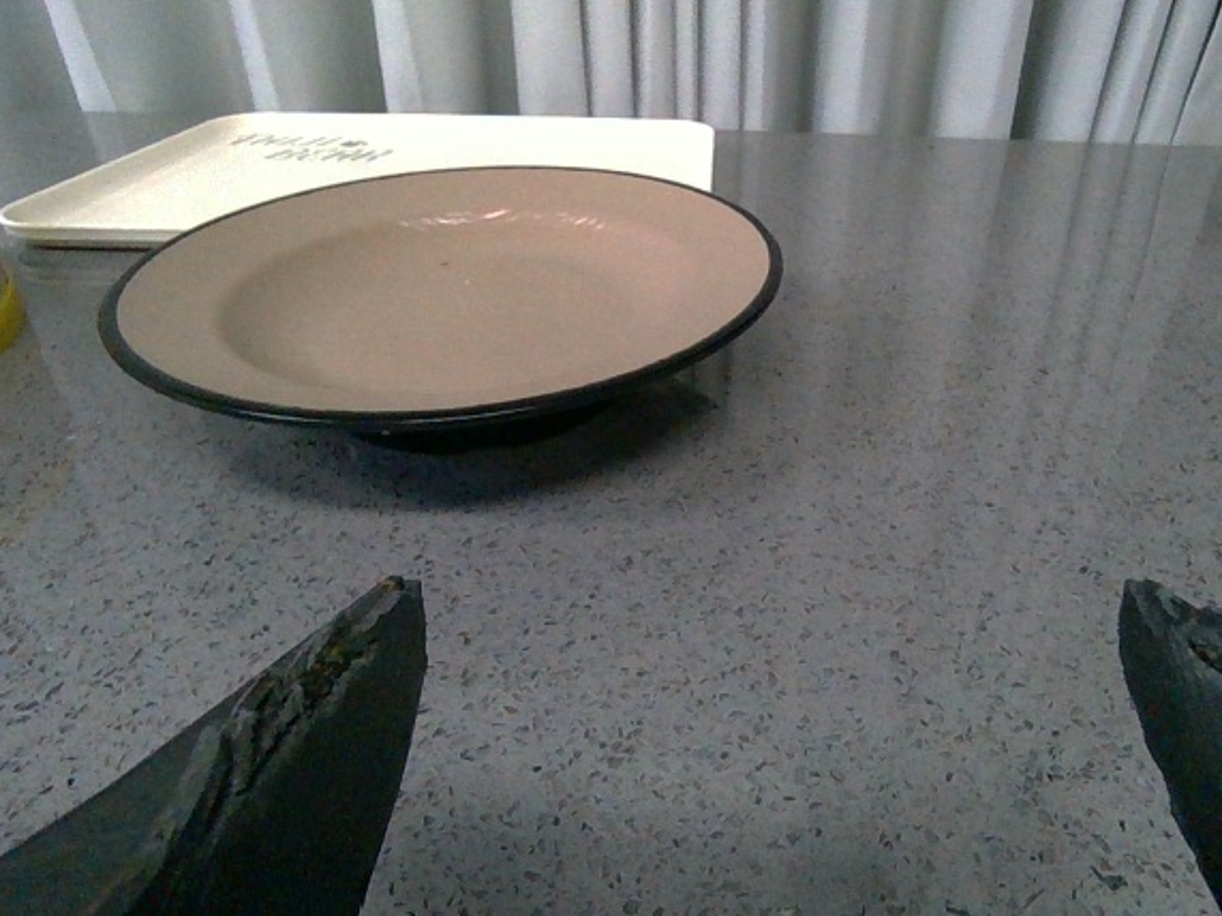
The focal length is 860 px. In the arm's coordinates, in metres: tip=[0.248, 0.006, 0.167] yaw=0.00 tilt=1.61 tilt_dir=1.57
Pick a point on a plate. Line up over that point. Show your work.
Plate: pixel (452, 283)
Spot straight below the gripper: below the picture
Offset right in the picture ≈ -0.107 m
Offset up in the picture ≈ 0.259 m
Picture right, in the arm's axes = (cos(yaw), sin(yaw)) = (cos(0.00), sin(0.00)) = (1.000, 0.000)
Picture up, in the arm's axes = (-sin(yaw), cos(yaw)) = (0.000, 1.000)
Move = offset right × picture right + offset up × picture up = -0.107 × (1.000, 0.000) + 0.259 × (0.000, 1.000) = (-0.107, 0.259) m
Target = tip + move = (0.248, 0.006) + (-0.107, 0.259) = (0.141, 0.265) m
Distance to move = √((-0.107)² + 0.259²) = 0.280 m
Lined up before moving (within 0.02 m)? 0.280 ≥ 0.02, so no
